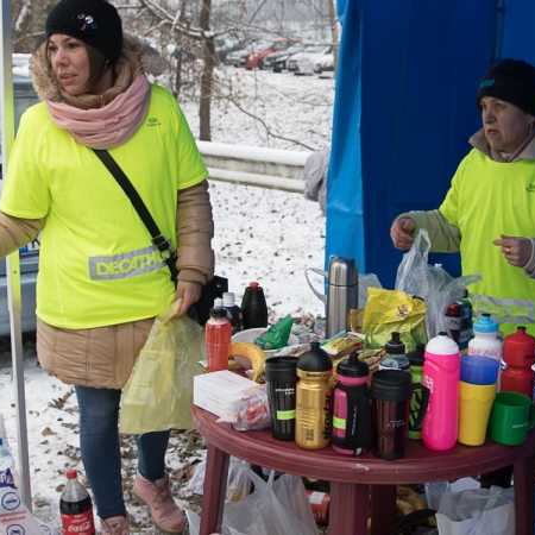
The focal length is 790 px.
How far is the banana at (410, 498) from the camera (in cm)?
307.0
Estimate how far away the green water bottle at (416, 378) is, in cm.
217.8
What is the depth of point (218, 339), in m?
2.471
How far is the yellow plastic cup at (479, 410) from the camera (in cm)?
208.0
